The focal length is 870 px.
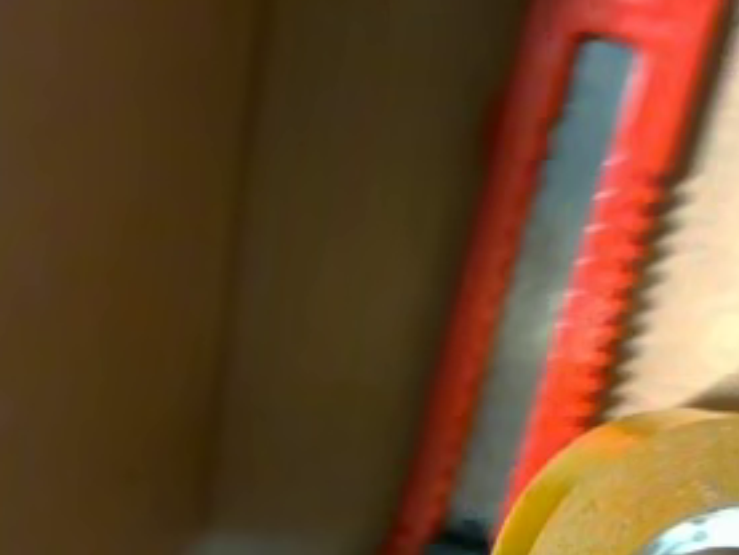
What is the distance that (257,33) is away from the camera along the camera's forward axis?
0.418 feet

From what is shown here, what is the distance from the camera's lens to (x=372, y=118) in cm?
12.8

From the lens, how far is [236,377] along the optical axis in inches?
5.62

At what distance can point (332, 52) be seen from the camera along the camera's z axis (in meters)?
0.127

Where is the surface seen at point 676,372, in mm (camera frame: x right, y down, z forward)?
(47, 14, 126)

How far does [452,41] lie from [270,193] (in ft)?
0.114

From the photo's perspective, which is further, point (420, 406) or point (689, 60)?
point (420, 406)

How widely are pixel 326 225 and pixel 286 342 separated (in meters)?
0.020

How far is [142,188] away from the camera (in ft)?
0.360

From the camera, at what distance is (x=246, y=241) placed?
13.6cm

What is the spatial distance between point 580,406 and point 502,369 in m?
0.013

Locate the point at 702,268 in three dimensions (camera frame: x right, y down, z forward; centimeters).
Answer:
(4.9, -0.2, 12.1)

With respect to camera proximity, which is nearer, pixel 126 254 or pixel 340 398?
pixel 126 254

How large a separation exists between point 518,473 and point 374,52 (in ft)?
0.215

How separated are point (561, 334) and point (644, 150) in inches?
1.14

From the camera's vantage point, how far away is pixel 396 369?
136 millimetres

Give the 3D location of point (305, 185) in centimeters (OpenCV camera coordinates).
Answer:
(-0.9, -1.3, 13.3)

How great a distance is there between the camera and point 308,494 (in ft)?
0.476

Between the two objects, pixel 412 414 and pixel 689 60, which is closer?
pixel 689 60

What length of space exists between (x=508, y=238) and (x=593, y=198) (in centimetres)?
1.3

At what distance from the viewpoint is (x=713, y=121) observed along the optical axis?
117 mm
